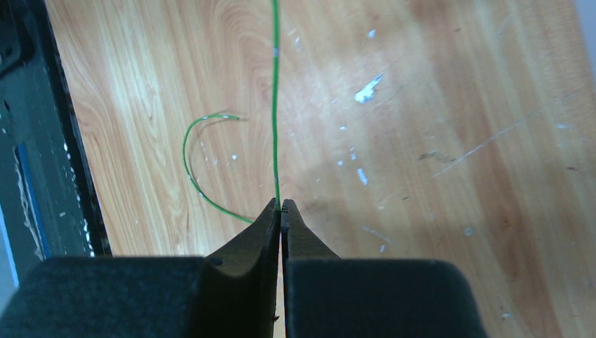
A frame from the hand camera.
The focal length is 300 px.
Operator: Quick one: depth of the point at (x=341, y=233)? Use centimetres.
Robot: 16.2 centimetres
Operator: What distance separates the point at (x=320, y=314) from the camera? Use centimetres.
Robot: 3.0 centimetres
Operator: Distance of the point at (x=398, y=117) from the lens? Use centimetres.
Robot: 14.6 centimetres
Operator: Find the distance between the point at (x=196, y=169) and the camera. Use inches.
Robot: 7.9 inches
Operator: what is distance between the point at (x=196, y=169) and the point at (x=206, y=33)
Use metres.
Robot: 0.086 metres
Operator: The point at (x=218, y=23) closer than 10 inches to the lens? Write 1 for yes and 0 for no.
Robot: 1
